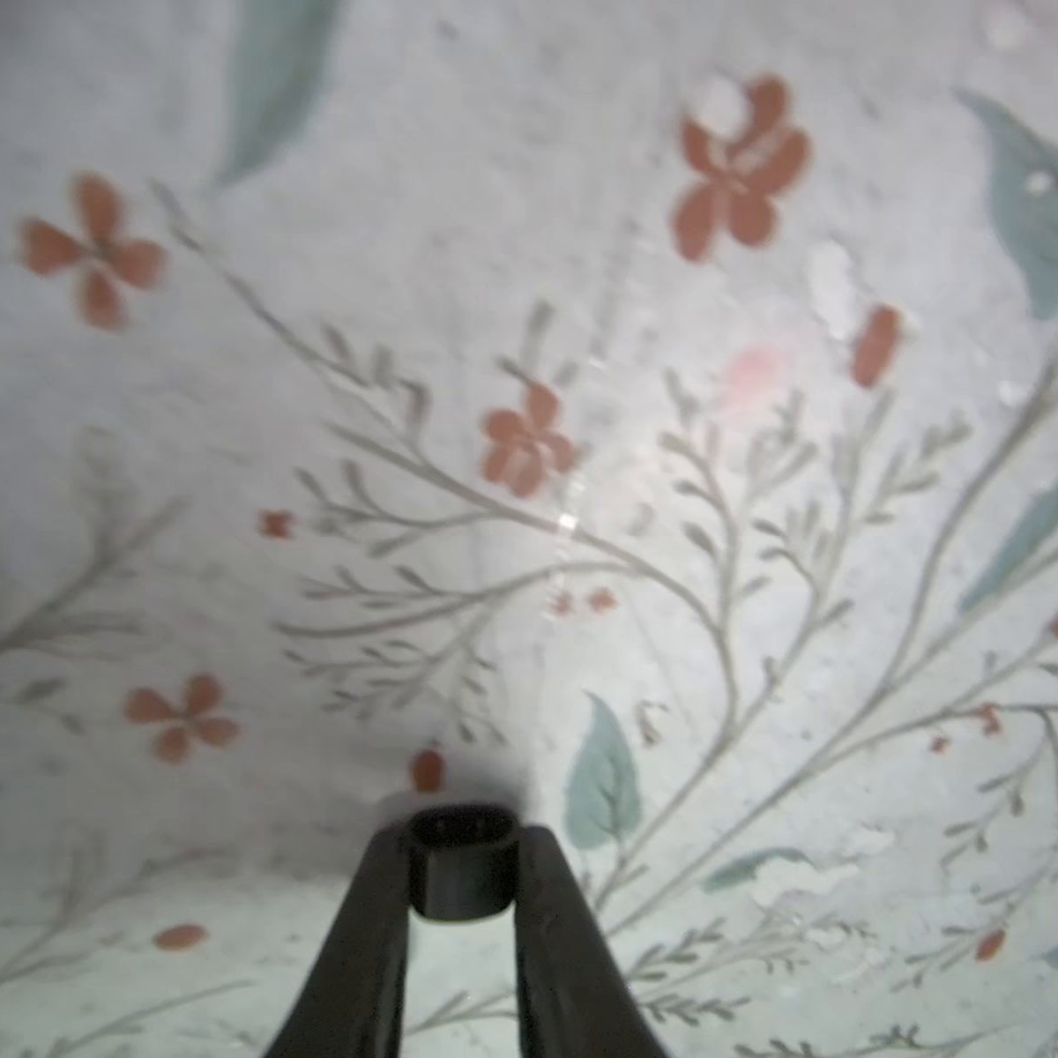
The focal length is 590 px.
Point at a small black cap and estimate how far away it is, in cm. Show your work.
Location: (458, 884)
Edge pixels: (409, 866), (518, 861)
Span in pixels = √((518 − 409)² + (866 − 861)²) = 109 px
Actual span ≈ 1.6 cm
Depth = focal length × actual span / span in pixels = 590 × 1.6 / 109 = 8.7 cm
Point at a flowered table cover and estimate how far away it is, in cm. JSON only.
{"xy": [130, 459], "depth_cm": 7.0}
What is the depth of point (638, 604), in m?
0.09
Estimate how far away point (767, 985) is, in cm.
12.7
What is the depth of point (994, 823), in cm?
11.8
